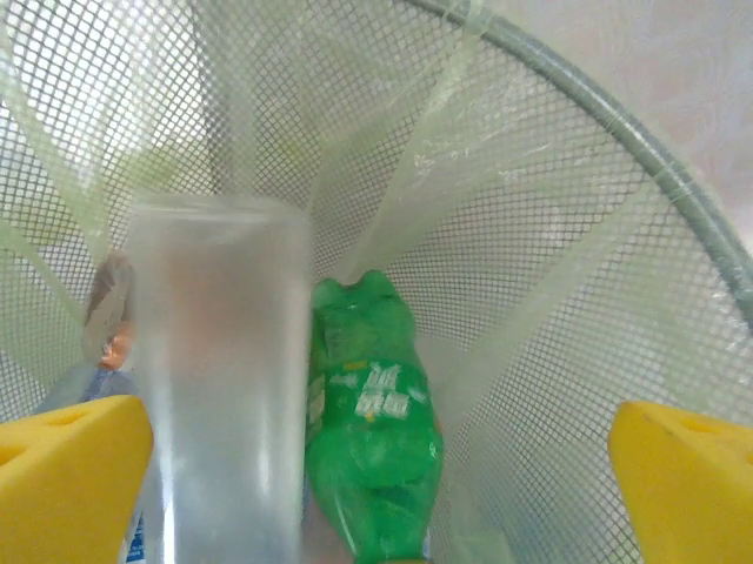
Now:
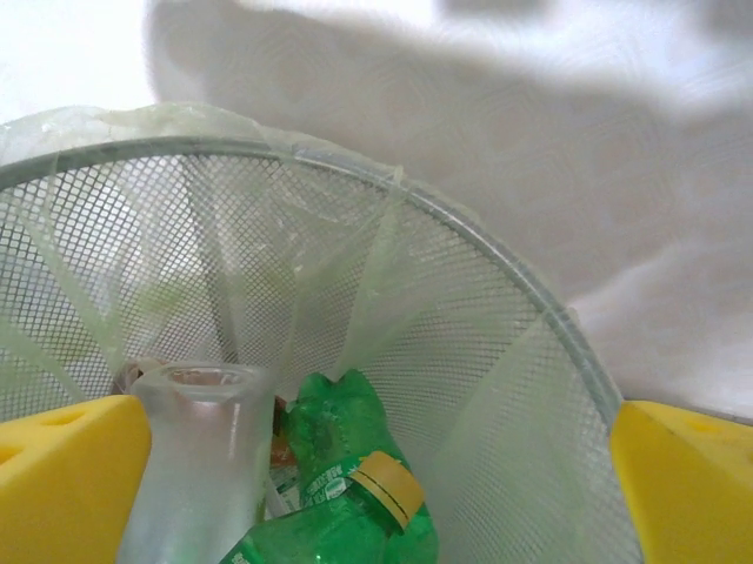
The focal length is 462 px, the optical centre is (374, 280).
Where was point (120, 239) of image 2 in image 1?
[104, 81]
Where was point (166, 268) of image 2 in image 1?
[161, 128]
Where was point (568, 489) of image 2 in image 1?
[686, 365]
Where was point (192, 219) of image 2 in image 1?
[196, 57]
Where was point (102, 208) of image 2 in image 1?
[77, 28]
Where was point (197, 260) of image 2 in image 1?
[199, 118]
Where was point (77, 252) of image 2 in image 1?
[45, 93]
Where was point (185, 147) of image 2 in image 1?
out of view
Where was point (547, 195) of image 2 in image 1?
[592, 59]
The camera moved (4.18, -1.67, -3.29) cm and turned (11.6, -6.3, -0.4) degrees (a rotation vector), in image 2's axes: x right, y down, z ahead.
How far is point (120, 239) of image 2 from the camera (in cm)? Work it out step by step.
Same point in image 1: (104, 81)
Lens distortion: small
Corrected for the turn = (104, 81) rotated by (-11.6, 6.3, 0.4) degrees = (183, 190)
Shift in x = 183 − 120 = 63 px
Pixels from centre = 183 − 374 = -191 px
Depth = (focal length × move right − pixels from centre × move ahead) / shift = (462 × 4.18 − (-191) × (-3.29)) / 63 = (1931.16 − 628.39) / 63 = 1302.77 / 63 = 20.7 cm
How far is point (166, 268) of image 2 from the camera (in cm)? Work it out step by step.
Same point in image 1: (161, 128)
Lens distortion: small
Corrected for the turn = (161, 128) rotated by (-11.6, 6.3, 0.4) degrees = (228, 229)
Shift in x = 228 − 166 = 62 px
Pixels from centre = 228 − 374 = -146 px
Depth = (focal length × move right − pixels from centre × move ahead) / shift = (462 × 4.18 − (-146) × (-3.29)) / 62 = (1931.16 − 480.34) / 62 = 1450.82 / 62 = 23.4 cm
